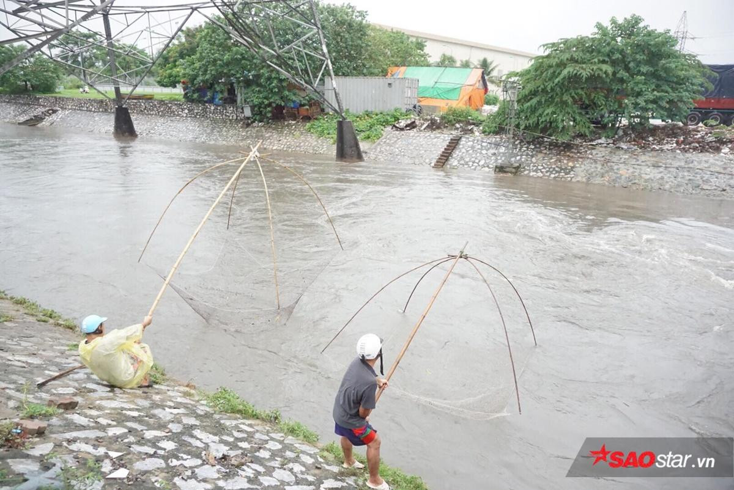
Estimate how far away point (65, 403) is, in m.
3.746
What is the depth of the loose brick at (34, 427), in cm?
322.7
